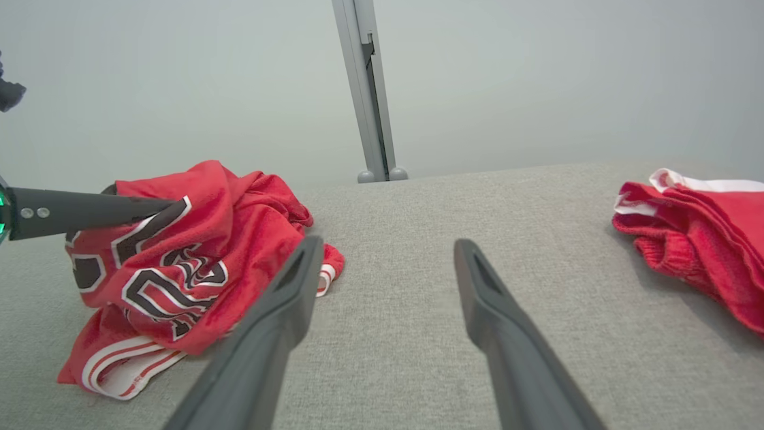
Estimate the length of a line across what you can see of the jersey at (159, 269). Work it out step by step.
Real size ≈ 17.5 cm
Opposite edges: (63, 383), (239, 176)
Apparent size = √((239 - 63)² + (383 - 176)²) = 272 px
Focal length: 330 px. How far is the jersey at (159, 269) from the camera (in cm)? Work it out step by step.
Depth = focal length · real size / apparent size = 330 · 17.5 / 272 = 21.2 cm
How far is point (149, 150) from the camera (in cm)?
73.2
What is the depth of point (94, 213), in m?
0.170
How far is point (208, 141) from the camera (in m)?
0.707
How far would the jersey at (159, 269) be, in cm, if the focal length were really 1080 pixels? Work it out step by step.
Depth = focal length · real size / apparent size = 1080 · 17.5 / 272 = 69.5 cm
